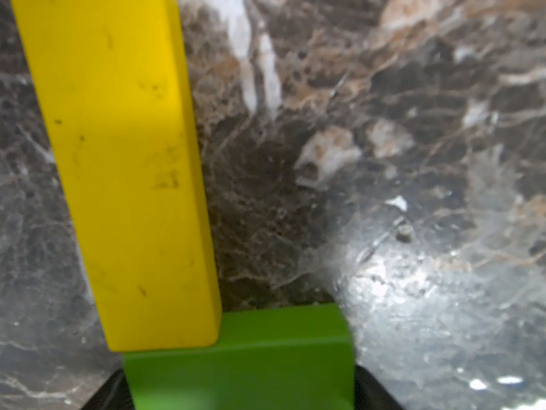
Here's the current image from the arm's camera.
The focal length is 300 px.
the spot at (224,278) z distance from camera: 8.6 centimetres
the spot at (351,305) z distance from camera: 9.1 centimetres
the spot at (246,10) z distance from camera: 6.8 centimetres
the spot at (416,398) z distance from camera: 10.1 centimetres
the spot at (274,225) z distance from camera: 8.3 centimetres
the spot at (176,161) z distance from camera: 6.1 centimetres
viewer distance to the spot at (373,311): 9.1 centimetres
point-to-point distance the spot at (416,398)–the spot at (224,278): 7.2 centimetres
